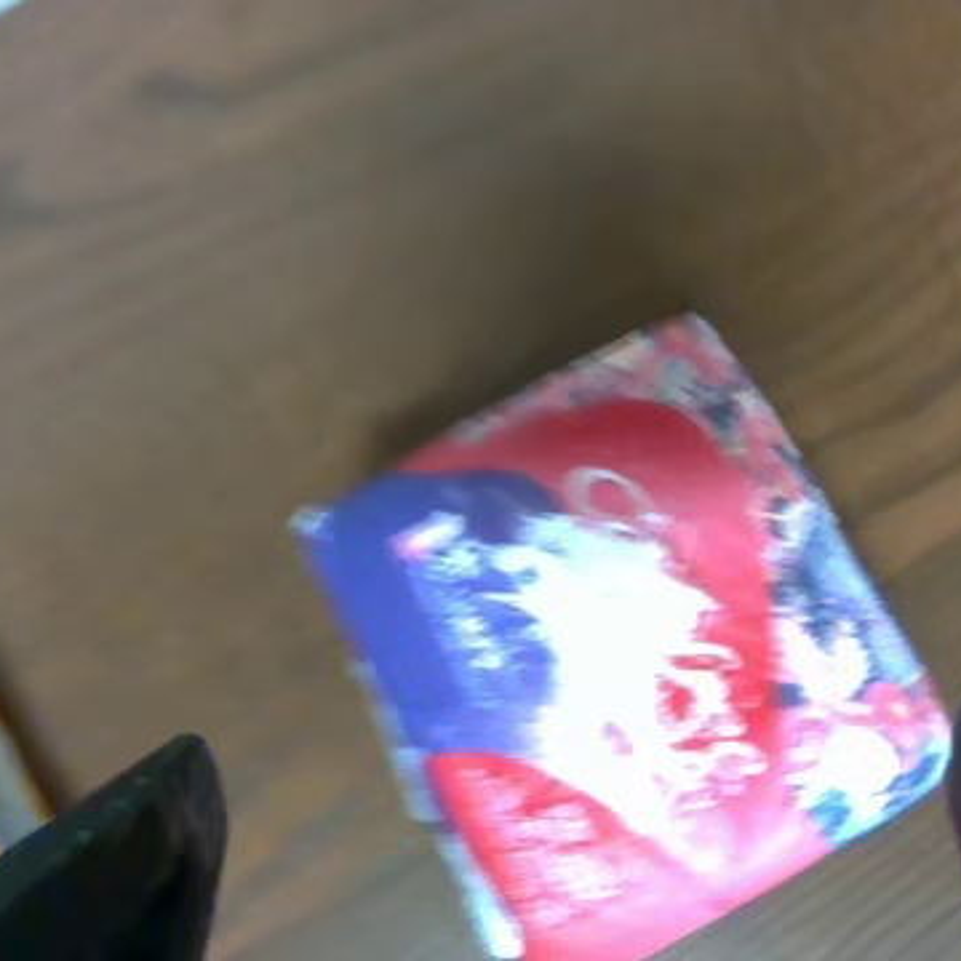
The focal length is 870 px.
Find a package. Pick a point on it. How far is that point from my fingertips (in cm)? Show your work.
Where the fingertips would meet: at (559, 795), depth ~ 9.5 cm
Package: at (660, 711), depth ~ 18.5 cm
Ahead = object depth - fingertip depth = 18.5 - 9.5 = 9.0 cm
Right of the fingertips ~ 2.1 cm
Down from the fingertips ~ 1.5 cm
Straight-line distance = sqrt(ahead**2 + right**2 + down**2) = sqrt(9.0**2 + 2.1**2 + 1.5**2) = 9.4 cm
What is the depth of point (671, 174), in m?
0.281
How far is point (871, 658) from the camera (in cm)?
18.5
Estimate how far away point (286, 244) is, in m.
0.292
